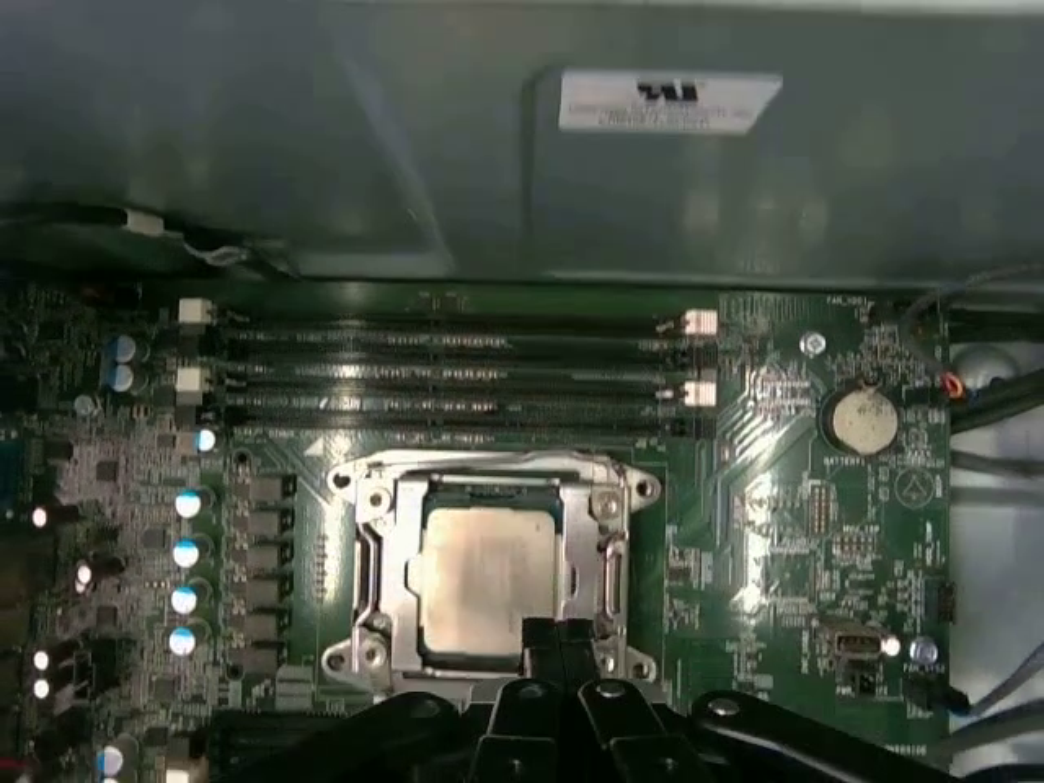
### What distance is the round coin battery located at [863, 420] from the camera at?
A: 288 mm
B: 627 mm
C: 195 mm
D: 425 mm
C

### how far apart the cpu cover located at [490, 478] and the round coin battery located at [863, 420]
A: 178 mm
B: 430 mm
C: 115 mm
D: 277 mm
C

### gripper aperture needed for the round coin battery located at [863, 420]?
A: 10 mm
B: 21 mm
B

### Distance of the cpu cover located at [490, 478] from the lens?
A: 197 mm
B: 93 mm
A

